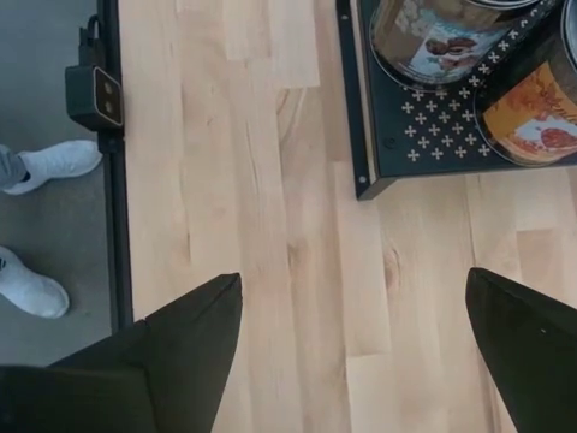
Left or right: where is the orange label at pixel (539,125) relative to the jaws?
right
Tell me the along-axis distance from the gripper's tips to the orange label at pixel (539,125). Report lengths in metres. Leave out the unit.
0.117
